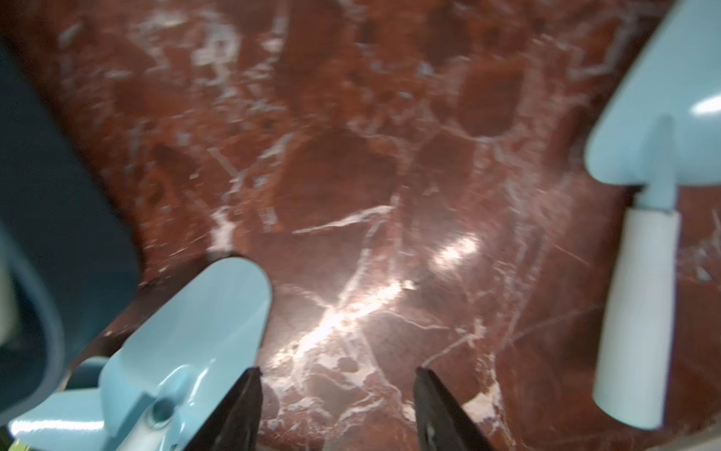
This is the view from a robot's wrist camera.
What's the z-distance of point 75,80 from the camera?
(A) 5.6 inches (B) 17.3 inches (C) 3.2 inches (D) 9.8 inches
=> A
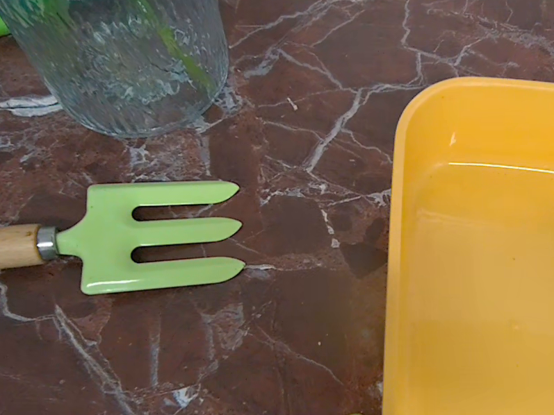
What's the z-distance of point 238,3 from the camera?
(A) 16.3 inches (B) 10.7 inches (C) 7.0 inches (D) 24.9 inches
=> A
